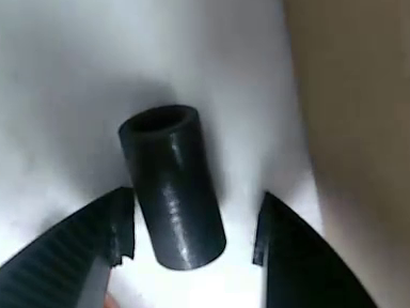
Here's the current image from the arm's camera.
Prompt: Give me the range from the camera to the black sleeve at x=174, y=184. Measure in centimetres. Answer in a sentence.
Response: I'd say 11.6 cm.

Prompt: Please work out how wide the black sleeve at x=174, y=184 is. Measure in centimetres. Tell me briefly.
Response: 1.9 cm

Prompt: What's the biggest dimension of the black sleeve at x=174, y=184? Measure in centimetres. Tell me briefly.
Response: 4.2 cm end to end.

